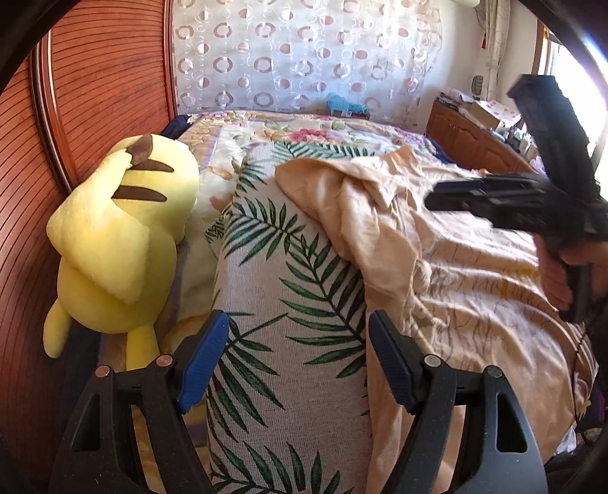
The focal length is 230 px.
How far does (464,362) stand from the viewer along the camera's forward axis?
0.408ft

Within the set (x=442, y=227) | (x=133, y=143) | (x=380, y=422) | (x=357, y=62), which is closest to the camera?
(x=380, y=422)

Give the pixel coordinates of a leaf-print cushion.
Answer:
(289,304)

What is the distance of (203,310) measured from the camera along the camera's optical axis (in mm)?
382

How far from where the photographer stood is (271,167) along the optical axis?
10.09 inches

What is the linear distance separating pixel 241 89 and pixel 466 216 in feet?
6.212

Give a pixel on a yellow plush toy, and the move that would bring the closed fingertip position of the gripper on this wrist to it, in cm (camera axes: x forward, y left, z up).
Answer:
(122, 236), offset (9.9, 21.7, 5.9)

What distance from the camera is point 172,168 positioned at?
35.0 centimetres

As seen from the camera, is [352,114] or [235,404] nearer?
[235,404]

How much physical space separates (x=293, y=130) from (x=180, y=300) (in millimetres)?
922

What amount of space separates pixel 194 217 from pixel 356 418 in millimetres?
519

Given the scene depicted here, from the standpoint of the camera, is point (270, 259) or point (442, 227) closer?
point (270, 259)

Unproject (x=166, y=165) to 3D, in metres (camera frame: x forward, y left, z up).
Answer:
(0.339, 0.228, 0.157)

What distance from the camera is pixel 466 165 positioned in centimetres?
139.4

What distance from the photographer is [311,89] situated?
5.053 ft

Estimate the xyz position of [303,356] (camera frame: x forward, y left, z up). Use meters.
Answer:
(0.131, -0.003, -0.060)

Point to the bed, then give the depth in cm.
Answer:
(380,137), 106.0 cm

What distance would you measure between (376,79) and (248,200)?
2.002 meters

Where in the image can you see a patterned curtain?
(304, 49)

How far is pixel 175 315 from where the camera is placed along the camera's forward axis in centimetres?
36.4

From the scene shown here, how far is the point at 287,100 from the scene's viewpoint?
5.241 ft
